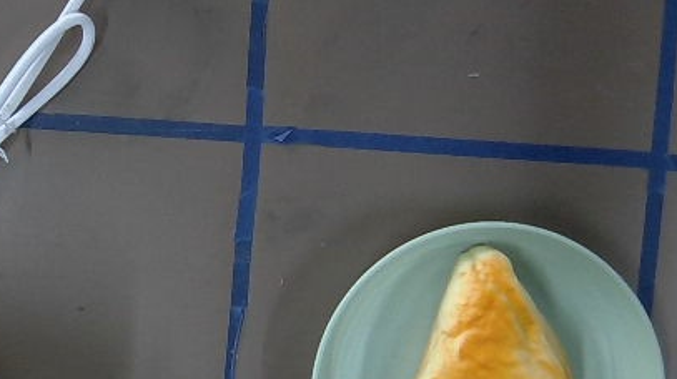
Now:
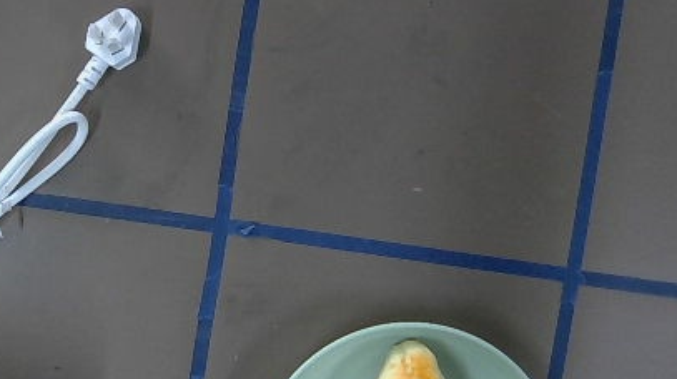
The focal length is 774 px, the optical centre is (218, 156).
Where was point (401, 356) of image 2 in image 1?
[471, 262]
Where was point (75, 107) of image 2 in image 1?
[79, 8]
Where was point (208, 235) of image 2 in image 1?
[240, 145]
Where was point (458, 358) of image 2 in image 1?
[536, 260]
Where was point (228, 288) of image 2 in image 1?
[267, 204]
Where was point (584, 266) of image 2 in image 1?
[671, 149]
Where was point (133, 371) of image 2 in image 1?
[167, 305]
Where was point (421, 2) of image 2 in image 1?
out of view
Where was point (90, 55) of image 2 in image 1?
out of view
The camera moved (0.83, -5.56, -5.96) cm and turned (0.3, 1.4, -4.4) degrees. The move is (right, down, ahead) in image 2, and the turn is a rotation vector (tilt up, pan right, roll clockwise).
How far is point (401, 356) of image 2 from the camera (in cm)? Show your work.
In image 1: (471, 262)
Lens distortion: small
Corrected for the turn = (471, 262) rotated by (-0.3, -1.4, 4.4) degrees = (441, 284)
Disparity in y = 284 - 356 = -72 px
Pixels from centre = 284 - 156 = 128 px
Depth = (focal length * move down - pixels from centre * move ahead) / disparity = (774 * (-5.56) - 128 * (-5.96)) / (-72) = (-4303.44 - (-762.88)) / (-72) = -3540.56 / (-72) = 49.2 cm
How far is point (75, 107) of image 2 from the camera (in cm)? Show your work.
In image 1: (79, 8)
Lens distortion: small
Corrected for the turn = (79, 8) rotated by (-0.3, -1.4, 4.4) degrees = (71, 1)
Disparity in y = 1 - 107 = -106 px
Pixels from centre = 1 - 156 = -155 px
Depth = (focal length * move down - pixels from centre * move ahead) / disparity = (774 * (-5.56) - (-155) * (-5.96)) / (-106) = (-4303.44 - 923.8) / (-106) = -5227.24 / (-106) = 49.3 cm
